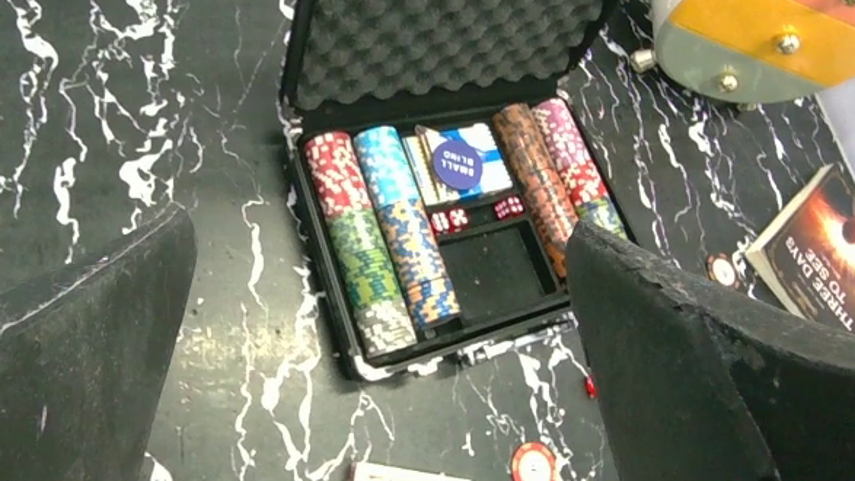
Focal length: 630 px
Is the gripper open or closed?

The gripper is open, with a wide gap between its two fingers.

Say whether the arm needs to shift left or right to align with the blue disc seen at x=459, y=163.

Hmm, right.

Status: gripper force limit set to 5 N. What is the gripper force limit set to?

The gripper force limit is set to 5 N.

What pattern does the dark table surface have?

It has a marble-like pattern of white veins on black.

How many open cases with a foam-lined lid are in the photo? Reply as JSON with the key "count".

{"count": 1}

